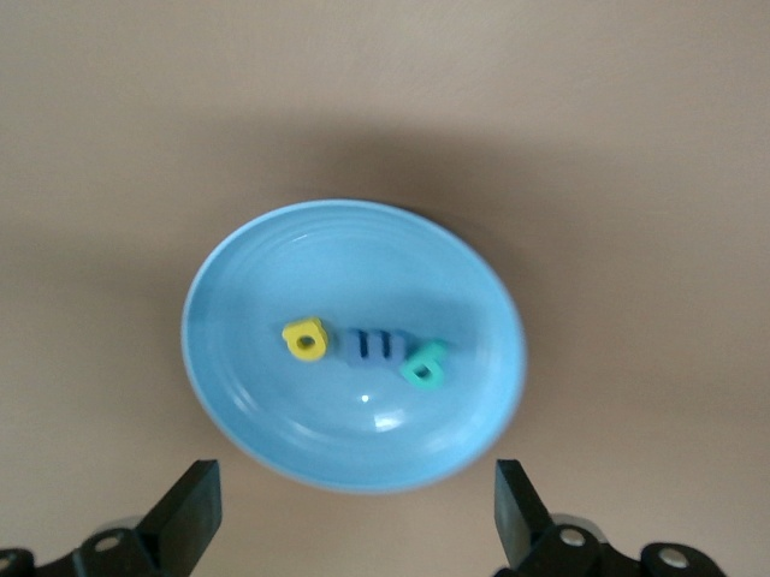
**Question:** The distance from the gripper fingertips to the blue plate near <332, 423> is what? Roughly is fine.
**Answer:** 16 cm from the fingertips.

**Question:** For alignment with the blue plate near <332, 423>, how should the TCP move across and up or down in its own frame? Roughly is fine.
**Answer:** You'd move 3 cm left and 4 cm down.

